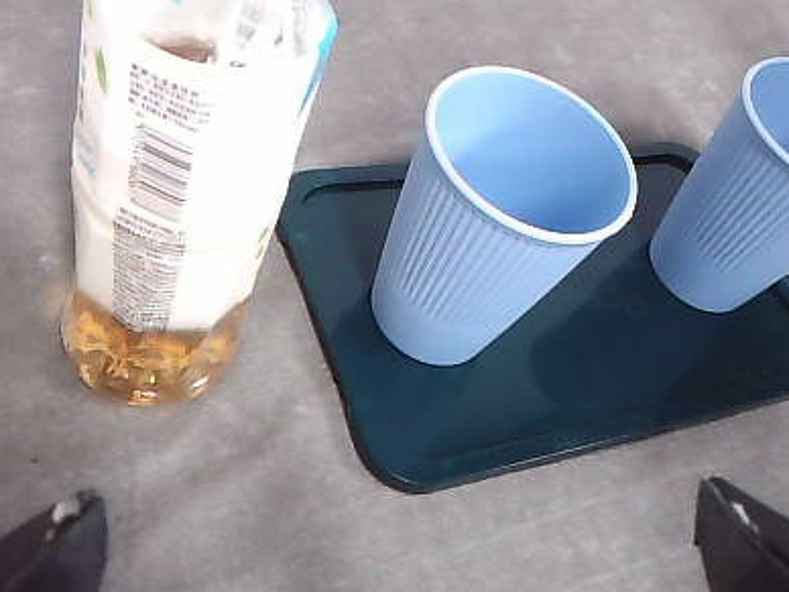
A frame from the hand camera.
Tell me how much farther the gripper must advance to line up with the tray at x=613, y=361. In centimetres, please. 28 centimetres
How far must the jaws travel forward to reach the level of the bottle at x=210, y=25? In centimetres, please. 13 centimetres
How far to the side of the end effector does the tray lie? In centimetres, please. right: 10 centimetres
